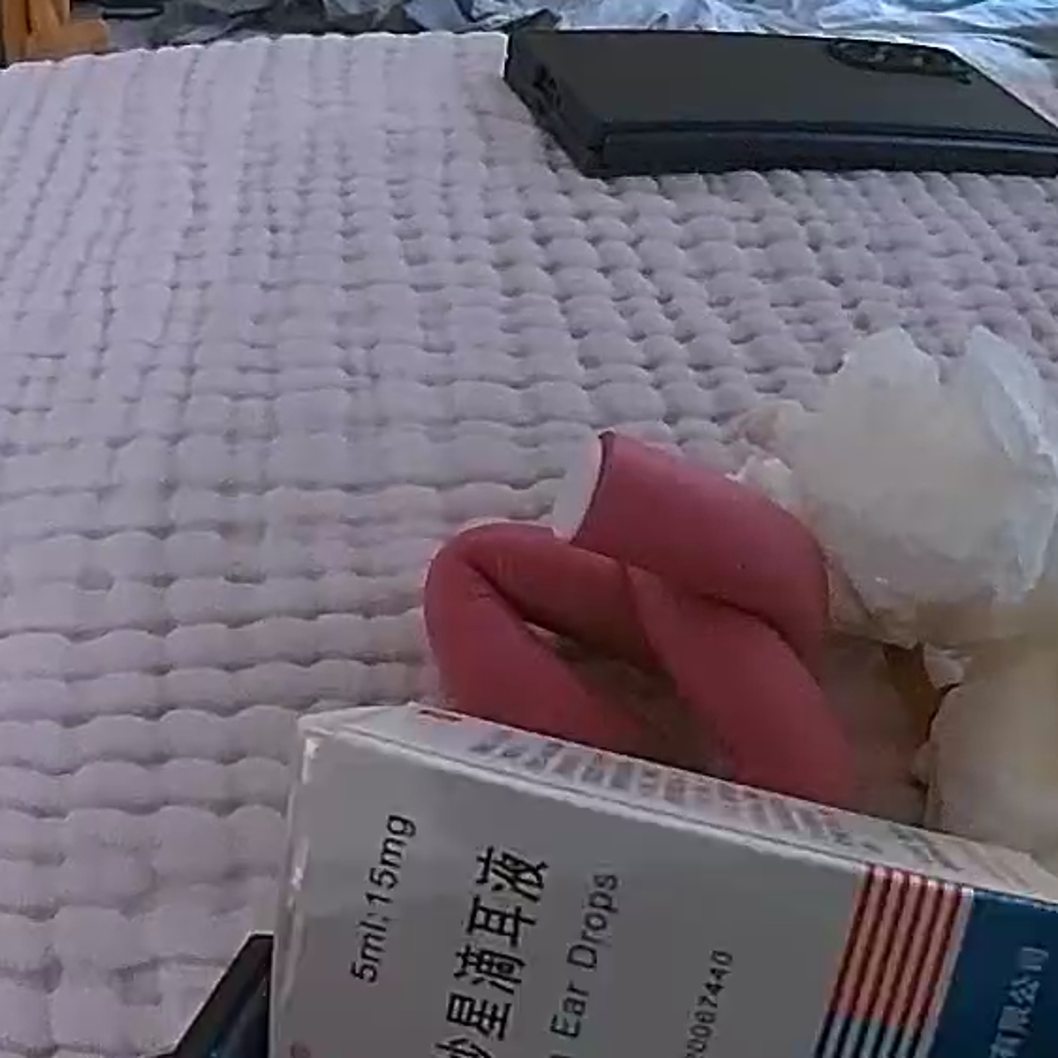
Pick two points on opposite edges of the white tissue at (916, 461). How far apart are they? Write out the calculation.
Actual size ≈ 4.3 cm
Edge pixels: (848, 357), (1027, 631)
Size in pixels = √((1027 − 848)² + (631 − 357)²) = 327 px
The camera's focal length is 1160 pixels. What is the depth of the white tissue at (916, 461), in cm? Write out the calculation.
Distance = focal length × actual size ÷ size in pixels = 1160 × 4.3 ÷ 327 = 15.3 cm
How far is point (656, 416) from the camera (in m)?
0.203
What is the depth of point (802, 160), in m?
0.273
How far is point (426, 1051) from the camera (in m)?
0.091
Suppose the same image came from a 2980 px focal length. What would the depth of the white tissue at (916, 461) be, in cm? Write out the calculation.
Distance = focal length × actual size ÷ size in pixels = 2980 × 4.3 ÷ 327 = 39.2 cm
